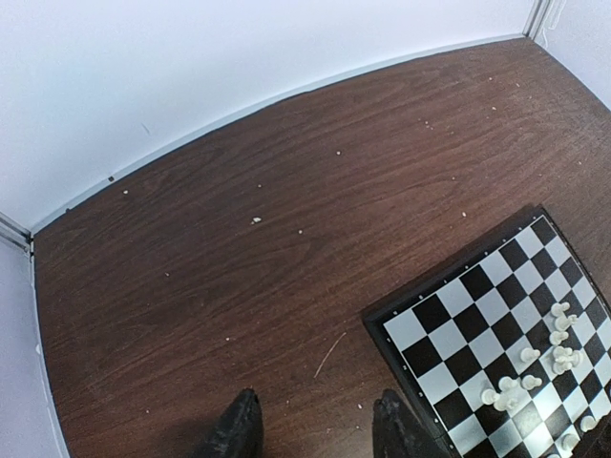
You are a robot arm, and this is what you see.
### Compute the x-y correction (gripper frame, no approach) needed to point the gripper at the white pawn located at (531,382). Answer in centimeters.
Right: 22.3cm / down: 15.6cm

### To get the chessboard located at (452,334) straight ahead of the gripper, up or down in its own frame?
Down

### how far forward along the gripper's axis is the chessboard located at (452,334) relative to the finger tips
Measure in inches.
About 6.5in

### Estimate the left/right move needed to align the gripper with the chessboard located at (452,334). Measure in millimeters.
Right: 136mm

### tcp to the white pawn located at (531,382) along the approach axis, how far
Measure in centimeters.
About 11.4cm

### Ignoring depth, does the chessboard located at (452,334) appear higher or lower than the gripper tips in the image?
Higher

